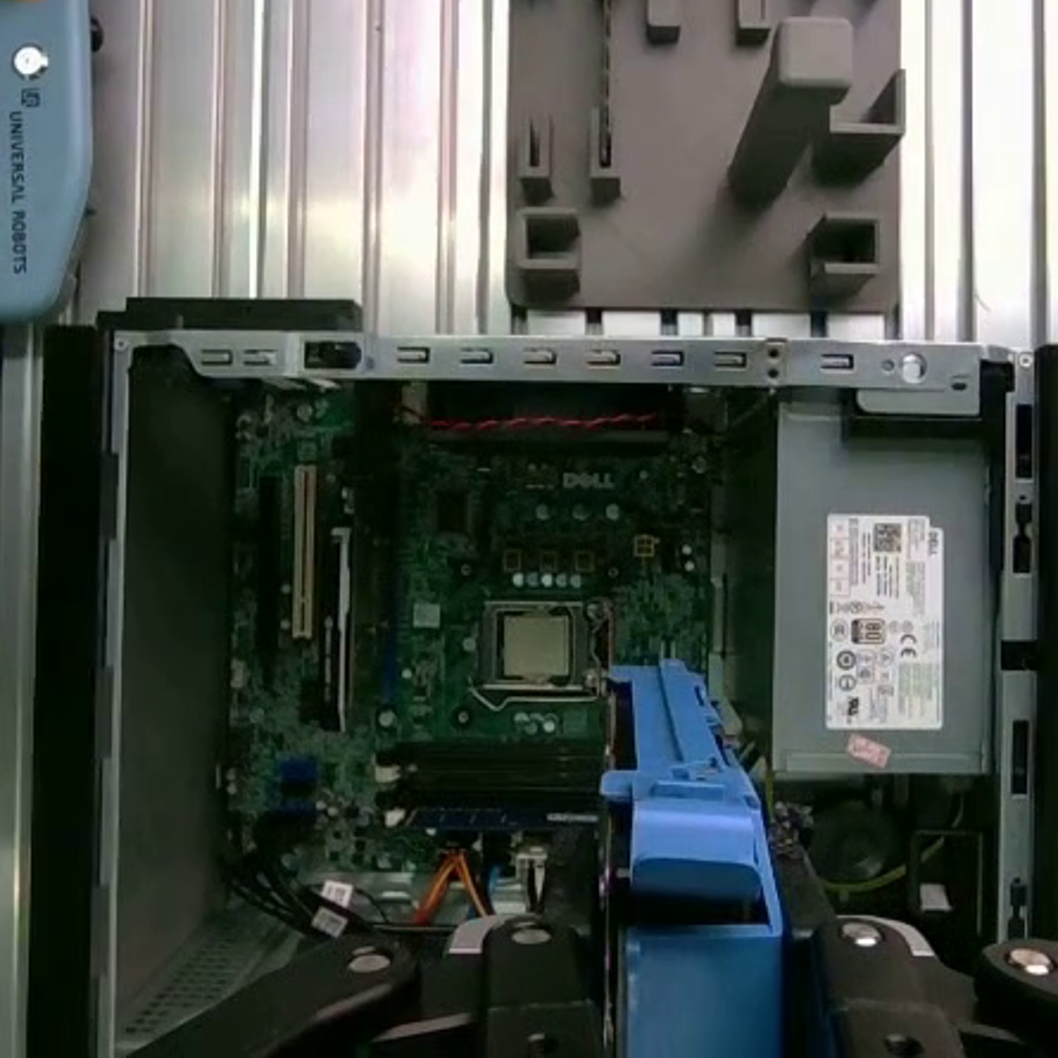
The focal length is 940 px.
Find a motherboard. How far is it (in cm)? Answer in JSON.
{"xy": [448, 581], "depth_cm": 47.9}
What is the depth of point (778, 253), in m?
0.495
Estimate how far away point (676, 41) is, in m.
0.493
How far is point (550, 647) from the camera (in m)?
0.475
